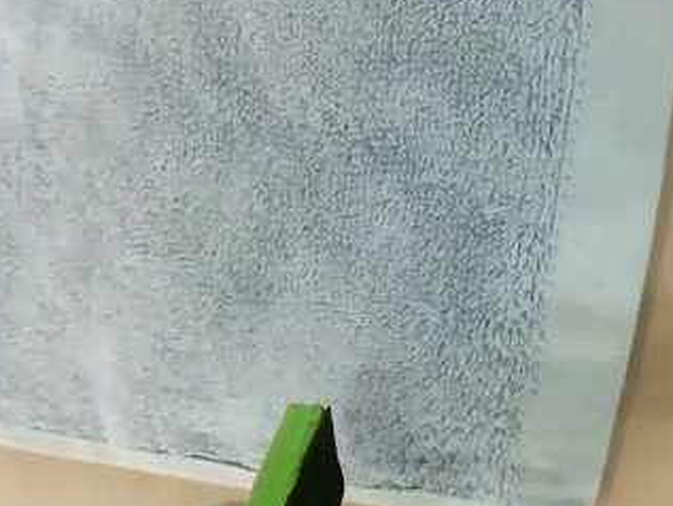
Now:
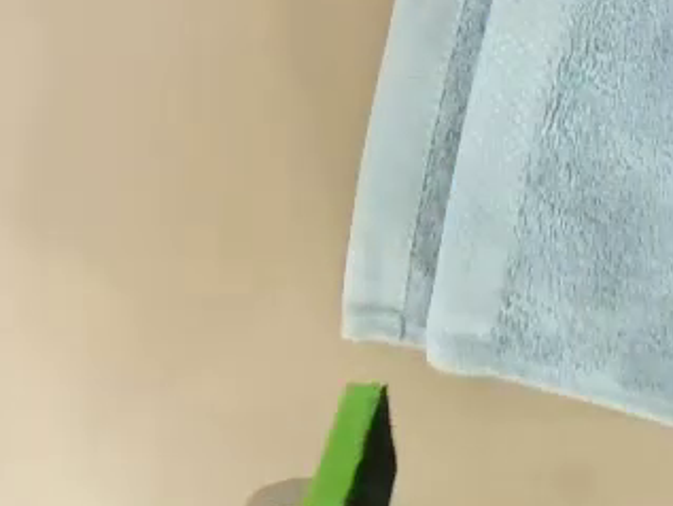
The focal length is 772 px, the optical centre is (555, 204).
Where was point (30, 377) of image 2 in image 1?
out of view
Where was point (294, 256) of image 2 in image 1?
out of view
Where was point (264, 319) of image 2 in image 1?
out of view
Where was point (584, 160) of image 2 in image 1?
out of view
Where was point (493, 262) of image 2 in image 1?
out of view
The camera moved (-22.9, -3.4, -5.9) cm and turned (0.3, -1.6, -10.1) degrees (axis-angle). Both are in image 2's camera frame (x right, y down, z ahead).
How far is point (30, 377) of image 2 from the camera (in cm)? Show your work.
In image 1: out of view, so can't triangulate
Depth ~ 23.9 cm
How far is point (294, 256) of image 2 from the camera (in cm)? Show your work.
In image 1: out of view, so can't triangulate
Depth ~ 21.6 cm
